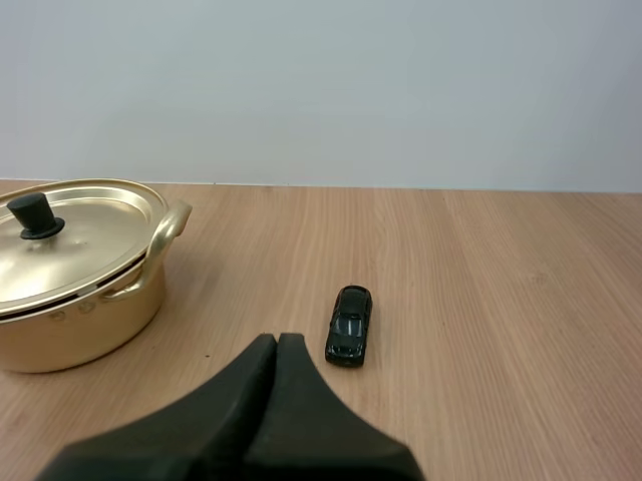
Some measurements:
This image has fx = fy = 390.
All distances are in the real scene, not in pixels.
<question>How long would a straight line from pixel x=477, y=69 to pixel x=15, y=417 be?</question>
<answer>48.4 cm</answer>
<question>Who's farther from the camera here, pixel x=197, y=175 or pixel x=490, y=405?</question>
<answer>pixel x=197, y=175</answer>
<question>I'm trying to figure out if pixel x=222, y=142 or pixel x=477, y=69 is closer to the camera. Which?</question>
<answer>pixel x=477, y=69</answer>
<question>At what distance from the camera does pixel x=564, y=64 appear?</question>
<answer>39.4 cm</answer>
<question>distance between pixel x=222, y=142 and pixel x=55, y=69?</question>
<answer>19.6 cm</answer>
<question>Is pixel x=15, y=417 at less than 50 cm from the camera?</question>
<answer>yes</answer>
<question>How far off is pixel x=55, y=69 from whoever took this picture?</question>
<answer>43.2 cm</answer>
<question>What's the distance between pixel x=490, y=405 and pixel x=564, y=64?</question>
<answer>35.4 cm</answer>
